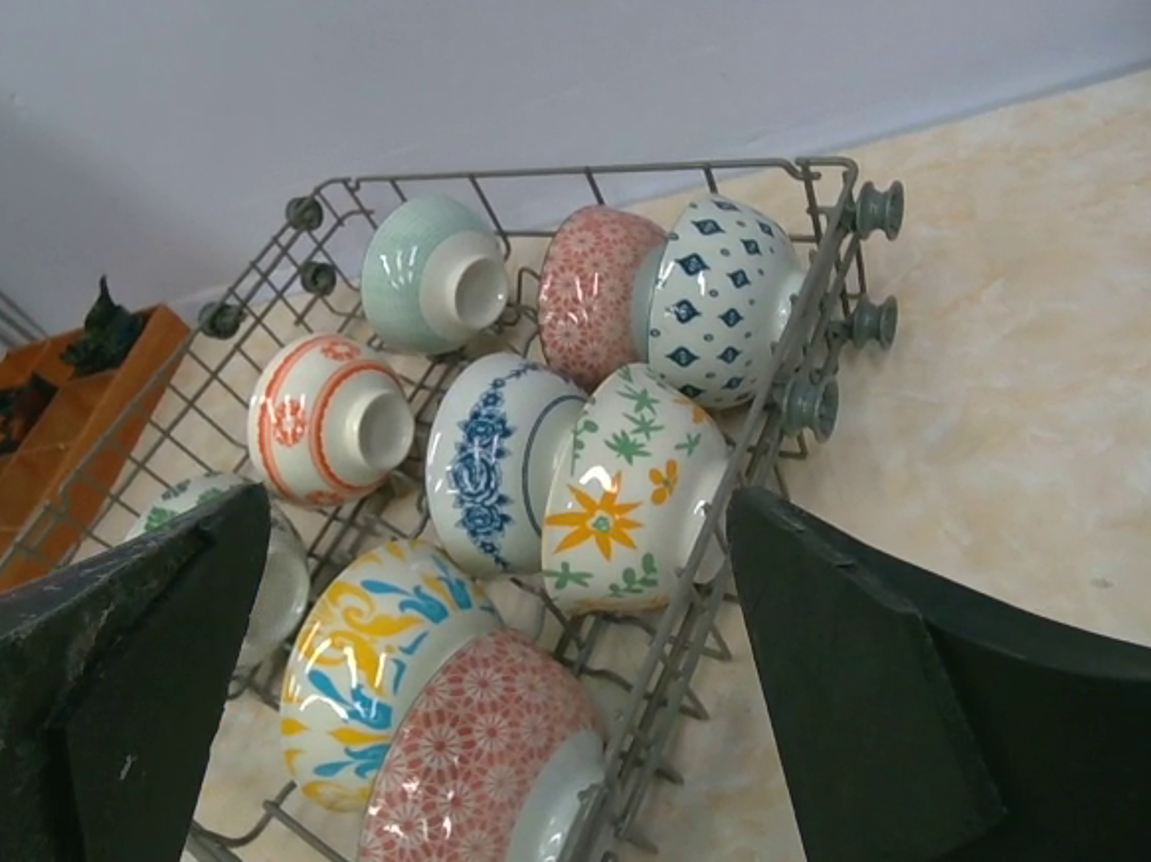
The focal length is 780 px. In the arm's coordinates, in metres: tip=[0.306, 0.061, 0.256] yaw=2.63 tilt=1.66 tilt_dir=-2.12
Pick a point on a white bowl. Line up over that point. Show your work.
White bowl: pixel (507, 416)
Going straight down, the gripper lands at: (763, 844)
Error right in the picture: about -0.058 m
Error up in the picture: about 0.157 m
Picture right, in the arm's axes = (cos(yaw), sin(yaw)) = (cos(2.63), sin(2.63)) = (-0.872, 0.490)
Picture up, in the arm's axes = (-sin(yaw), cos(yaw)) = (-0.490, -0.872)
Move = error right * picture right + error up * picture up = -0.058 * (-0.872, 0.490) + 0.157 * (-0.490, -0.872) = (-0.026, -0.165) m
Goal = tip + move = (0.306, 0.061) + (-0.026, -0.165) = (0.280, -0.104) m
Length of the move = sqrt((-0.026)^2 + (-0.165)^2) = 0.167 m
Lined up to begin with (within 0.02 m)? 0.167 >= 0.02, so no
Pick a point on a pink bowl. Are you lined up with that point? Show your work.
Pink bowl: pixel (594, 258)
Going straight down, the gripper lands at: (763, 844)
Error right in the picture: about -0.007 m
Error up in the picture: about 0.247 m
Picture right, in the arm's axes = (cos(yaw), sin(yaw)) = (cos(2.63), sin(2.63)) = (-0.872, 0.490)
Picture up, in the arm's axes = (-sin(yaw), cos(yaw)) = (-0.490, -0.872)
Move = error right * picture right + error up * picture up = -0.007 * (-0.872, 0.490) + 0.247 * (-0.490, -0.872) = (-0.115, -0.219) m
Goal = tip + move = (0.306, 0.061) + (-0.115, -0.219) = (0.191, -0.158) m
Length of the move = sqrt((-0.115)^2 + (-0.219)^2) = 0.247 m
Lined up (within 0.02 m)? 0.247 >= 0.02, so no
